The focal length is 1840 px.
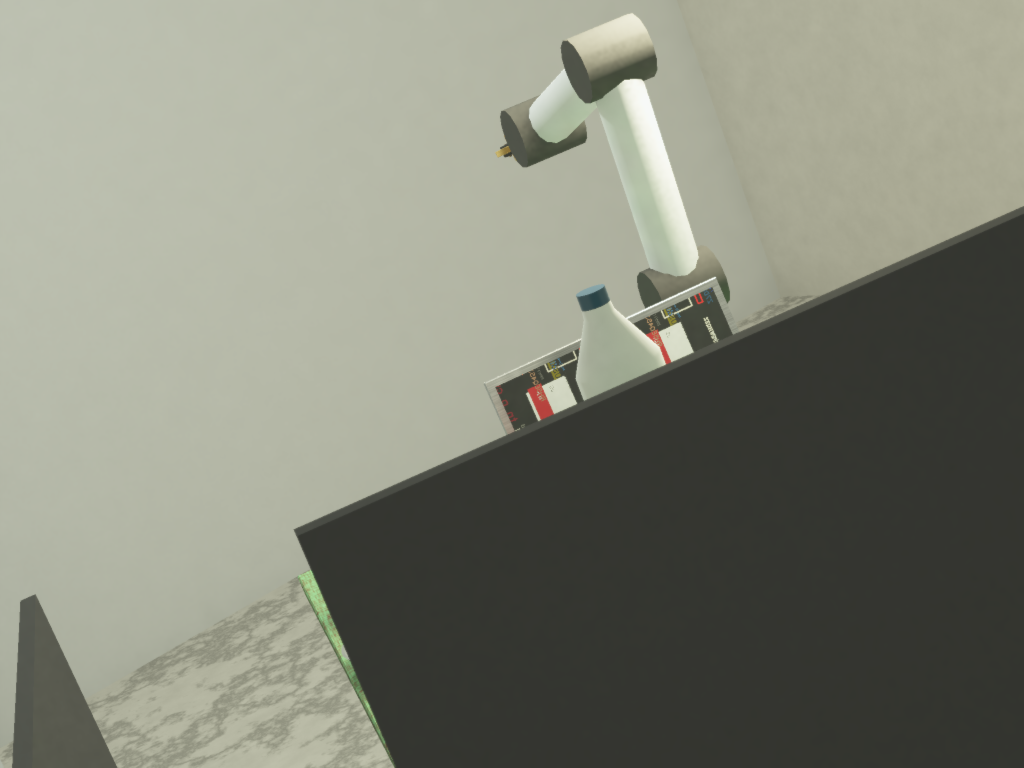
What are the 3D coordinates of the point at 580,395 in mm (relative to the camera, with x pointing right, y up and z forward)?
(79, -13, 2125)

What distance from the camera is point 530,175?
210.00 inches

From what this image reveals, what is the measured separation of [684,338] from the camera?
2159 millimetres

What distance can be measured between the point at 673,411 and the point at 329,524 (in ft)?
0.844

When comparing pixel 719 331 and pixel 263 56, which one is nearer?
pixel 719 331

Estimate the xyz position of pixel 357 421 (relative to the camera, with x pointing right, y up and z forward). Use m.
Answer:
(-0.422, -0.102, 5.035)

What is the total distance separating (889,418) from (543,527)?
27.2 centimetres

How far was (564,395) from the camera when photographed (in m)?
2.120

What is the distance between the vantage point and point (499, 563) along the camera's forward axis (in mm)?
1301

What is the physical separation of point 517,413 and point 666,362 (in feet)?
0.622

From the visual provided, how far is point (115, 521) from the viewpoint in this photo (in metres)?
4.664

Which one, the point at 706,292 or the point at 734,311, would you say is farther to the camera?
the point at 734,311

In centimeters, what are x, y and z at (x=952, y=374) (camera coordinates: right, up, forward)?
(32.6, 0.7, 136.4)

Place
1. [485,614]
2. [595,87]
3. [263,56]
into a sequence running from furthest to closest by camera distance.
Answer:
1. [263,56]
2. [595,87]
3. [485,614]

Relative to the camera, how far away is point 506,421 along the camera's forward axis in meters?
2.102

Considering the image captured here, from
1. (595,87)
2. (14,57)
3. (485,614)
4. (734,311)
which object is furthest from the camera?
(734,311)

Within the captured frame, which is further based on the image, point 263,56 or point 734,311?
point 734,311

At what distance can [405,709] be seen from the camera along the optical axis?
130.0 centimetres

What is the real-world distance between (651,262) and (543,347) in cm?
309.8

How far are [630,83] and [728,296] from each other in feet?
0.971

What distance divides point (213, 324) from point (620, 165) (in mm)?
2741

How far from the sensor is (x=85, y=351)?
15.154 feet

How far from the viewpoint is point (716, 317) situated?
216.9cm
